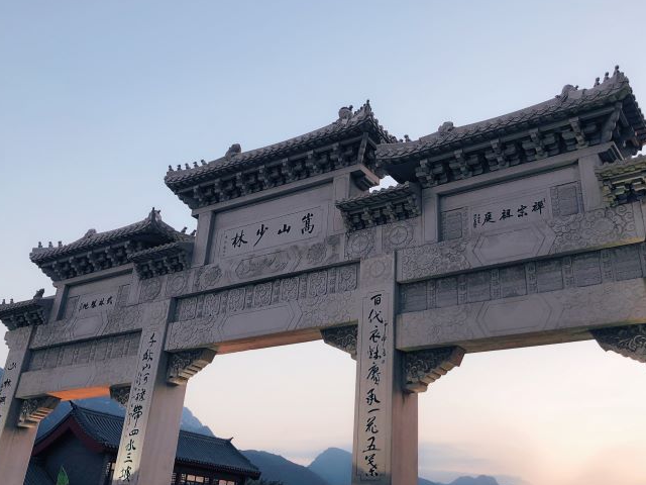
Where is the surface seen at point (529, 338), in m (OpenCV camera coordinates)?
(3.41, 1.59, 10.03)

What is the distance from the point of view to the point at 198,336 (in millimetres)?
13642

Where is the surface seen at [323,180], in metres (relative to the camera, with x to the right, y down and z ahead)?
(0.01, -1.36, 13.33)

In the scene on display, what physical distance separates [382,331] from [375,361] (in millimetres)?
532

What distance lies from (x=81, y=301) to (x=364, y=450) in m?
9.84

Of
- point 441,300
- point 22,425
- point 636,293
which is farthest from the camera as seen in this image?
point 22,425

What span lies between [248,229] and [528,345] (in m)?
6.82

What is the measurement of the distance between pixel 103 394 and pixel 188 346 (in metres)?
4.12

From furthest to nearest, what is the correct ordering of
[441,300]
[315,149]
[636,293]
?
1. [315,149]
2. [441,300]
3. [636,293]

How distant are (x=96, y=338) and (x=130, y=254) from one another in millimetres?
2273

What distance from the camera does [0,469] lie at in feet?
52.0

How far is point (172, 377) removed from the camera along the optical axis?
45.5 ft

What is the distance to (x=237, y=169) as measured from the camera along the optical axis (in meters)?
14.4

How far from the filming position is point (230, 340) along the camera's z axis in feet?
43.0

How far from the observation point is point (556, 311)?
9.63 metres

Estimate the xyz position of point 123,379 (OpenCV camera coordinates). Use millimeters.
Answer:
(-4618, 3168, 14518)

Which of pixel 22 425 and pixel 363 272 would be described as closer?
pixel 363 272

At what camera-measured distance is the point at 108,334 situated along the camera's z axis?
1533 centimetres

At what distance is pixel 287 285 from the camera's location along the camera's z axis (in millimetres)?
12893

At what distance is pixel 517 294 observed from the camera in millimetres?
10207

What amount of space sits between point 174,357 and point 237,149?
5091mm

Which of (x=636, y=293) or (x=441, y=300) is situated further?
(x=441, y=300)

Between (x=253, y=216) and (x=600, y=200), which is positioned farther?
(x=253, y=216)
